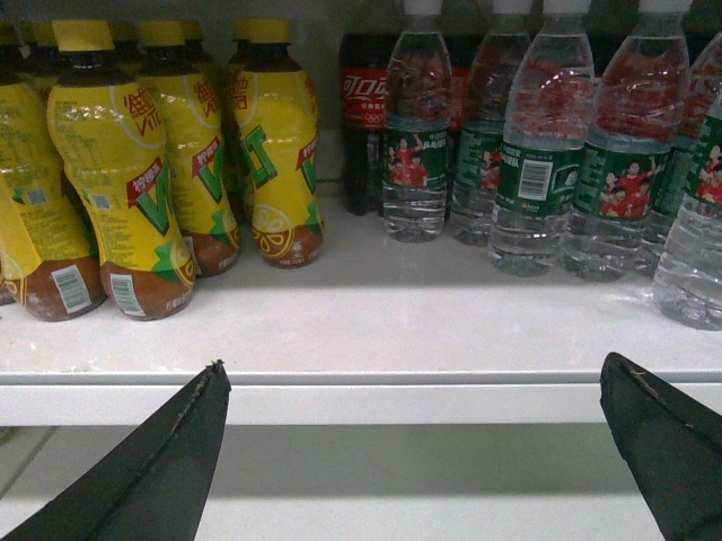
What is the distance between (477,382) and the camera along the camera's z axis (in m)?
0.304

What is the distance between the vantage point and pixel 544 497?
0.493 metres

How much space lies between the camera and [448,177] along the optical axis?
1.489 feet

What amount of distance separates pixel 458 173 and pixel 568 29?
0.495 feet

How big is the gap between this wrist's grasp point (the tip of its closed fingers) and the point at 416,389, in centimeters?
20.3

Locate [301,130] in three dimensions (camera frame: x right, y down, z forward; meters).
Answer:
(-0.054, -0.119, 0.355)

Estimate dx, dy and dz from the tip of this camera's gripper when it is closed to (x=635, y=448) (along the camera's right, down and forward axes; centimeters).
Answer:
(4.4, 1.0, -1.1)

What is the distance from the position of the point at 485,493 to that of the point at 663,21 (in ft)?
1.505

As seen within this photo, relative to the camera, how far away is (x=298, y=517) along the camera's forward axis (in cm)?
47.5

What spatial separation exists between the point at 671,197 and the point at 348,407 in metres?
0.305

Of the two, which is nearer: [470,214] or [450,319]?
[450,319]

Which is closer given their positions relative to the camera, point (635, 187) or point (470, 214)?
point (635, 187)

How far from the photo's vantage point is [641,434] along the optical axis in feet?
0.286

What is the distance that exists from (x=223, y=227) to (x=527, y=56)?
28.0 cm

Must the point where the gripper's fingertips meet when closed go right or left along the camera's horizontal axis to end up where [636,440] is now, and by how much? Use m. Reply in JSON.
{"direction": "right", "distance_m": 0.044}

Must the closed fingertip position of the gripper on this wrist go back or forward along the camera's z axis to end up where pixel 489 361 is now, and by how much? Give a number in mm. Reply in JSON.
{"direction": "forward", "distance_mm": 211}

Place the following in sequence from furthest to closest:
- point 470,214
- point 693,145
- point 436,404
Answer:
point 470,214 > point 693,145 > point 436,404

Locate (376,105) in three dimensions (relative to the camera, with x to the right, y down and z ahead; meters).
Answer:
(0.006, -0.175, 0.447)

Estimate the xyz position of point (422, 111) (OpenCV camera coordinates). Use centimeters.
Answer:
(4.6, -15.1, 39.8)

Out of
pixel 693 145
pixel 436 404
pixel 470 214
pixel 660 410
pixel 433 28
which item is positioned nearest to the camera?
pixel 660 410

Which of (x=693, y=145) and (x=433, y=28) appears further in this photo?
(x=433, y=28)

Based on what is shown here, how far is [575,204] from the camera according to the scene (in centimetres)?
38.0

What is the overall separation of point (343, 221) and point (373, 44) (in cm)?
18.2

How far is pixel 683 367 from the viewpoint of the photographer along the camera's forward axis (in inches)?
11.97

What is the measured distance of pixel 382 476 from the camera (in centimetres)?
51.7

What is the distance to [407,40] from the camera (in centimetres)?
38.5

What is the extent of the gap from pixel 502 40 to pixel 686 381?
29.5cm
